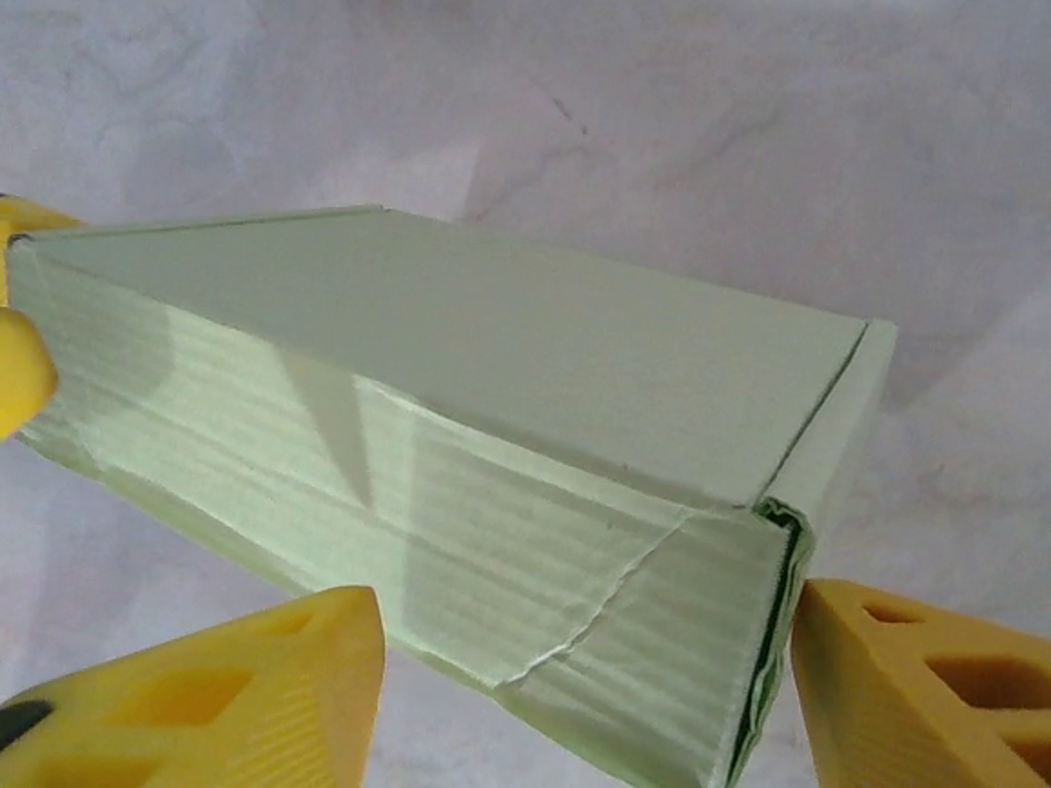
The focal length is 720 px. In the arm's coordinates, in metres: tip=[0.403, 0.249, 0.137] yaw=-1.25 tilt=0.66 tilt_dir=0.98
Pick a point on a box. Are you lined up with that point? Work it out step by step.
Box: pixel (472, 389)
Where the gripper would land if it went straight down: (584, 623)
Gap right in the picture ~ -0.015 m
Gap up in the picture ~ 0.031 m
Picture right, in the arm's axes = (cos(yaw), sin(yaw)) = (cos(-1.25), sin(-1.25)) = (0.315, -0.949)
Picture up, in the arm's axes = (-sin(yaw), cos(yaw)) = (0.949, 0.315)
Move = gap right * picture right + gap up * picture up = -0.015 * (0.315, -0.949) + 0.031 * (0.949, 0.315) = (0.025, 0.024) m
Goal = tip + move = (0.403, 0.249) + (0.025, 0.024) = (0.428, 0.273) m
Length of the move = sqrt(0.025**2 + 0.024**2) = 0.035 m
Lined up (within 0.02 m)? 0.035 >= 0.02, so no
